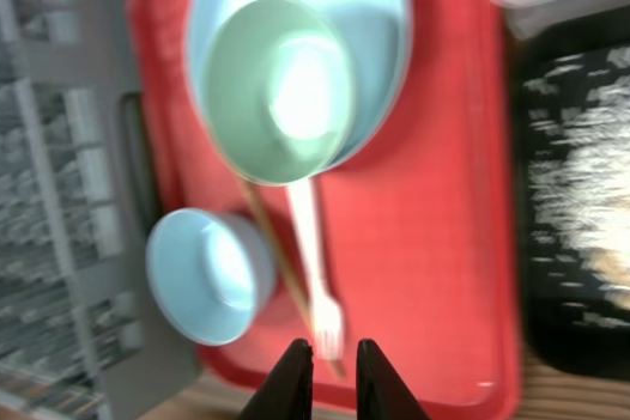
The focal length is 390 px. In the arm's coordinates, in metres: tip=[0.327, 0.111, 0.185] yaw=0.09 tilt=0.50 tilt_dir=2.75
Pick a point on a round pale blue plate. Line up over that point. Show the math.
Round pale blue plate: at (373, 22)
Going straight down, the gripper lands at: (458, 216)
Offset right in the picture ≈ -0.060 m
Offset up in the picture ≈ 0.126 m
Picture right, in the arm's axes = (cos(yaw), sin(yaw)) = (cos(0.09), sin(0.09)) = (0.996, 0.090)
Picture up, in the arm's axes = (-sin(yaw), cos(yaw)) = (-0.090, 0.996)
Move = offset right · picture right + offset up · picture up = -0.060 · (0.996, 0.090) + 0.126 · (-0.090, 0.996) = (-0.071, 0.120) m
Goal = tip + move = (0.327, 0.111) + (-0.071, 0.120) = (0.256, 0.231) m
Length of the move = √((-0.071)² + 0.120²) = 0.139 m
Lined up already (within 0.02 m)? 0.139 ≥ 0.02, so no
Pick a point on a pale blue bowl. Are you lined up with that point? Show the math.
Pale blue bowl: at (210, 256)
Going straight down, the gripper lands at: (458, 216)
Offset right in the picture ≈ -0.228 m
Offset up in the picture ≈ -0.063 m
Picture right, in the arm's axes = (cos(yaw), sin(yaw)) = (cos(0.09), sin(0.09)) = (0.996, 0.090)
Picture up, in the arm's axes = (-sin(yaw), cos(yaw)) = (-0.090, 0.996)
Move = offset right · picture right + offset up · picture up = -0.228 · (0.996, 0.090) + (-0.063) · (-0.090, 0.996) = (-0.221, -0.083) m
Goal = tip + move = (0.327, 0.111) + (-0.221, -0.083) = (0.106, 0.028) m
Length of the move = √((-0.221)² + (-0.083)²) = 0.236 m
Lined up (within 0.02 m)? 0.236 ≥ 0.02, so no
